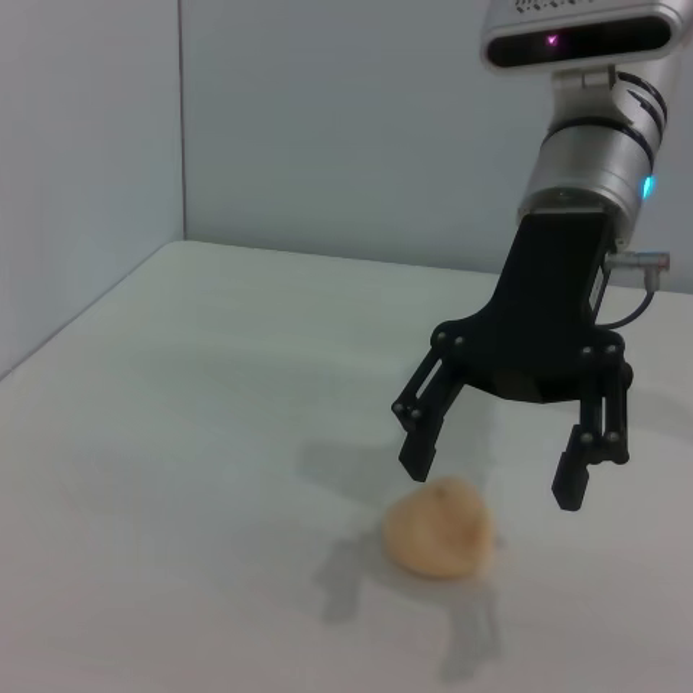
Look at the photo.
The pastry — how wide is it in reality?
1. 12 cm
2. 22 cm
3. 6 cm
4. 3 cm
3
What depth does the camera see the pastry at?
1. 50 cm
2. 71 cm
1
